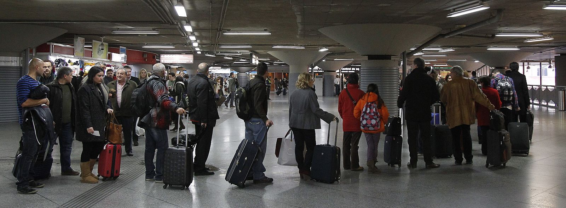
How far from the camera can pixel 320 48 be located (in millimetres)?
22766

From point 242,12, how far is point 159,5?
6.93ft

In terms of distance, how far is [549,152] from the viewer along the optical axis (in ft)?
25.8

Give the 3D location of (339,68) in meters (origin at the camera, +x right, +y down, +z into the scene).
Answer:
(5.18, -3.30, 41.28)

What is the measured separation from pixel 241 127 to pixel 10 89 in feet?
24.5

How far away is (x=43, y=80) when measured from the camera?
8.70 meters

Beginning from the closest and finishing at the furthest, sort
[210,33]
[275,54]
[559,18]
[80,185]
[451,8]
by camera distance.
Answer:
[80,185] → [451,8] → [559,18] → [210,33] → [275,54]

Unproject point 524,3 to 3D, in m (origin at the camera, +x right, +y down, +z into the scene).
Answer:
(5.11, -2.13, 9.44)

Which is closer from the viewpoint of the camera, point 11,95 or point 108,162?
point 108,162

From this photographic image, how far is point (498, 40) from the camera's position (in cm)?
1878

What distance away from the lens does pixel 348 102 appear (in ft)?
20.4

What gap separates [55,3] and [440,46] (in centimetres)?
1783

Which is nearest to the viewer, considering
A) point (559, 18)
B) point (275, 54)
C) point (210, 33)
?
point (559, 18)

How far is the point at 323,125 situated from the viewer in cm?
1318

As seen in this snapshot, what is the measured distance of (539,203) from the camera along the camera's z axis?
457 centimetres

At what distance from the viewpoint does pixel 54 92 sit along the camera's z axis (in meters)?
5.72

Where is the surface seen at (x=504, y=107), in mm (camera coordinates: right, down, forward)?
(3982, 70, 8016)

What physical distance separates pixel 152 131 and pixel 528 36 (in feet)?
51.6

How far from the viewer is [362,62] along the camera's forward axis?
14.0 metres

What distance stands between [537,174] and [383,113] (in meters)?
2.24

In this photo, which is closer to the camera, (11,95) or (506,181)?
(506,181)

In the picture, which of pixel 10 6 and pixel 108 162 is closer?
pixel 108 162

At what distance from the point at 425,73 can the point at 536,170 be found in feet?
6.67
